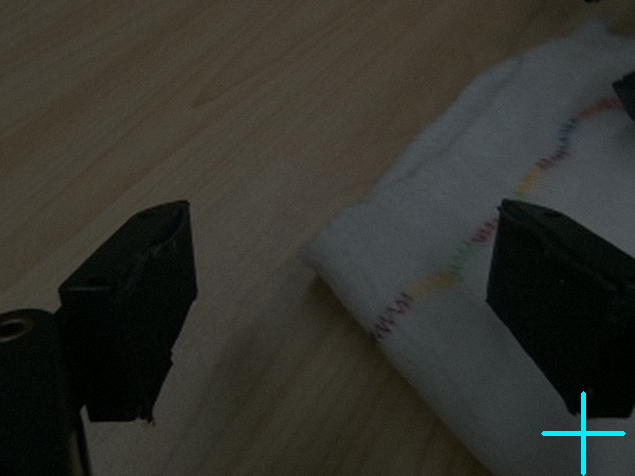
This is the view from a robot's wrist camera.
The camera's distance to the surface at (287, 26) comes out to one hundred seventy-nine millimetres.
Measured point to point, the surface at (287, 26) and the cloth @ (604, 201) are one hundred twenty-nine millimetres apart.
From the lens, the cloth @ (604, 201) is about one hundred twenty-four millimetres away.
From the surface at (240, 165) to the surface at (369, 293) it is sixty-nine millimetres.
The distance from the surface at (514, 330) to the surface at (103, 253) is eighty millimetres.
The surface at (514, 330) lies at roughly ninety-two millimetres from the camera.
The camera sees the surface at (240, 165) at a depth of one hundred forty-nine millimetres.
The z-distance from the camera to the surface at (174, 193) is one hundred forty-four millimetres.
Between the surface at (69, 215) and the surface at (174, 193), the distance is thirty-three millimetres.
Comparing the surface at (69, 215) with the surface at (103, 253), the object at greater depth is the surface at (69, 215).
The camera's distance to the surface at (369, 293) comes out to one hundred three millimetres.
